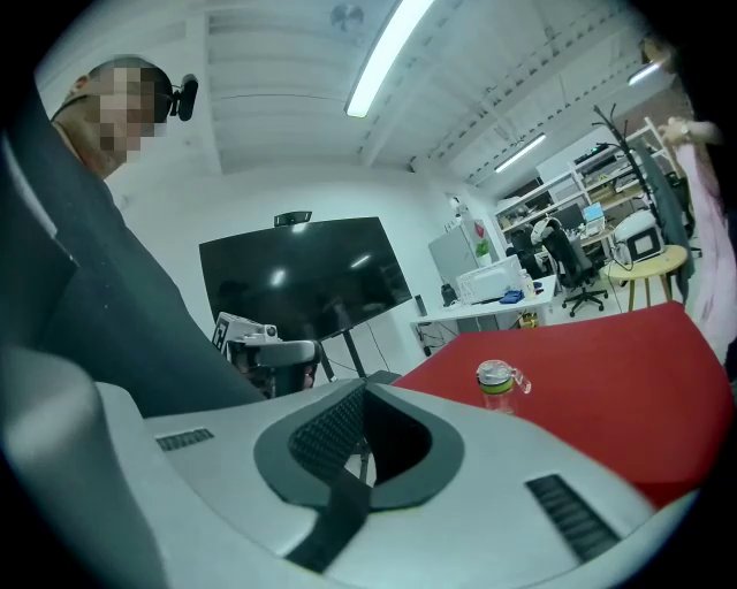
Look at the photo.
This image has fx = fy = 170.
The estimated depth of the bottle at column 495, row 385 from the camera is 0.8 ft.
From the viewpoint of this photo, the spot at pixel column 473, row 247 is 5.2 ft away.
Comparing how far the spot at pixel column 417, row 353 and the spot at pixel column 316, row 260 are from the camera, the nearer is the spot at pixel column 316, row 260.
